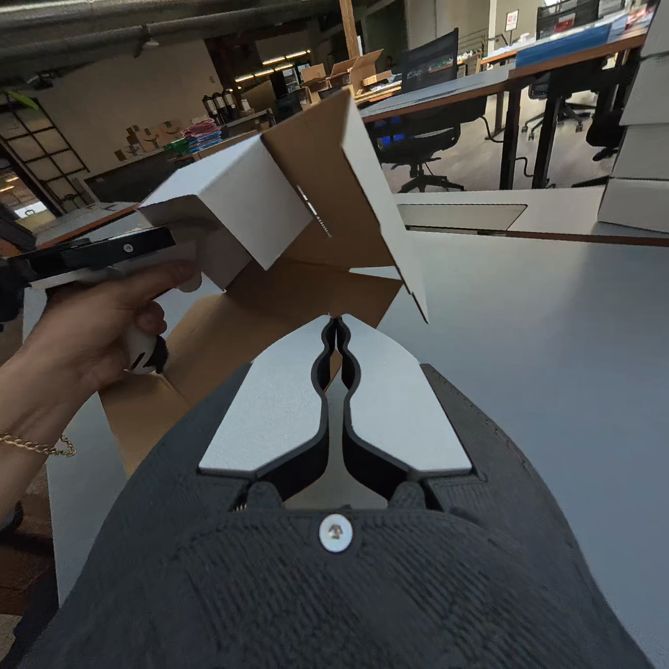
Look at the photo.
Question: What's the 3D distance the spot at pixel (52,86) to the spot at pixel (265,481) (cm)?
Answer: 809

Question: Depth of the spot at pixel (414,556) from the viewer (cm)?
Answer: 5

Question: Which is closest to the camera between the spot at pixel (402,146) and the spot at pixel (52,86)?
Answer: spot at pixel (402,146)

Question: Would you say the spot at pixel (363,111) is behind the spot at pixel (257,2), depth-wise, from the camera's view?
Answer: No

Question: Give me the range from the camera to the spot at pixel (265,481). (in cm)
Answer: 6

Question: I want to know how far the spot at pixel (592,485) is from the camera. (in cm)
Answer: 17

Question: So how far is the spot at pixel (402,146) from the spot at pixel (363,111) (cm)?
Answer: 38

